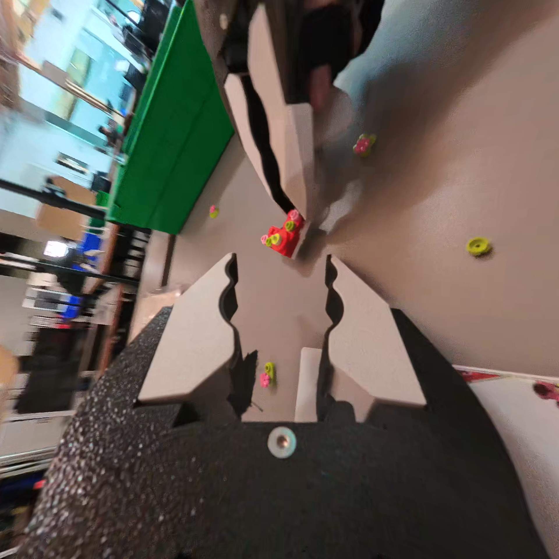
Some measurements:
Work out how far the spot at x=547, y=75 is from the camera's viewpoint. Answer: 99 mm
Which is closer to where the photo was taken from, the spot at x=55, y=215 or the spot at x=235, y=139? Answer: The spot at x=235, y=139
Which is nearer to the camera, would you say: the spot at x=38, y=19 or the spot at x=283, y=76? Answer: The spot at x=283, y=76
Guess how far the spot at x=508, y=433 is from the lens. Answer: 82 mm
